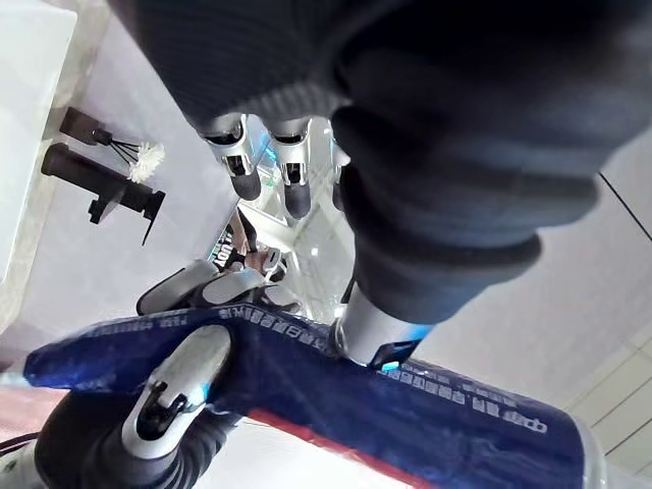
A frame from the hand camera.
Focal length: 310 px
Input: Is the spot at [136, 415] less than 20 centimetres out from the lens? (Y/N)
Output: Y
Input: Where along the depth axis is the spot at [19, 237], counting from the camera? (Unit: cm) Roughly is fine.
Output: About 51 centimetres
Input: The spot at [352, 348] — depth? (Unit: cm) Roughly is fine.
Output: About 12 centimetres
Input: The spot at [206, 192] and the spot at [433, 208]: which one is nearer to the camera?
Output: The spot at [433, 208]
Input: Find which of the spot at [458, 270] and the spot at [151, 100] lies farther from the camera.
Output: The spot at [151, 100]
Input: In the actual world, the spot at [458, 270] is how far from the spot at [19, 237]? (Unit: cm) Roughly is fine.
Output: About 71 centimetres
